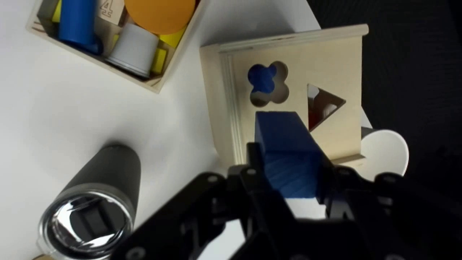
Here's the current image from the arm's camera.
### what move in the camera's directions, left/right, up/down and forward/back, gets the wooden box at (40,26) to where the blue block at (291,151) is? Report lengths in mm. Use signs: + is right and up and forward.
200, -103, -92

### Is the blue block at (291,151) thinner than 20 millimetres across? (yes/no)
no

